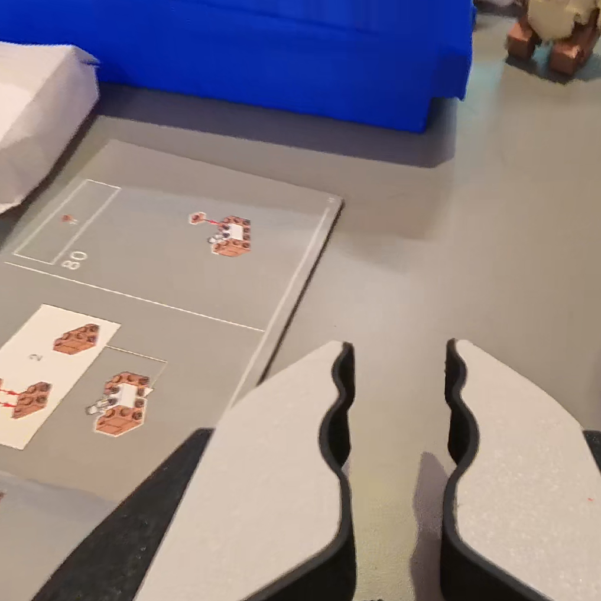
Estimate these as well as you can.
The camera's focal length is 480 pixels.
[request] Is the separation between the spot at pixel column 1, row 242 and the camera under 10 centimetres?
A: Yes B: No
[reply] B: No
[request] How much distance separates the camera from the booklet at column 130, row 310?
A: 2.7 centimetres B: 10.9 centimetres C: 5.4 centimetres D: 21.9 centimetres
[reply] D: 21.9 centimetres
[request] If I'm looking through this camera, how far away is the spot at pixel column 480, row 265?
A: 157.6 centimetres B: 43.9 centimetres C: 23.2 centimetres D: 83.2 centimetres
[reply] C: 23.2 centimetres
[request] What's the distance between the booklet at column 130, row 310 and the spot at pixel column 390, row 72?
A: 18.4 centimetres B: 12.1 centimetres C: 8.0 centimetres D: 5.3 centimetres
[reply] A: 18.4 centimetres
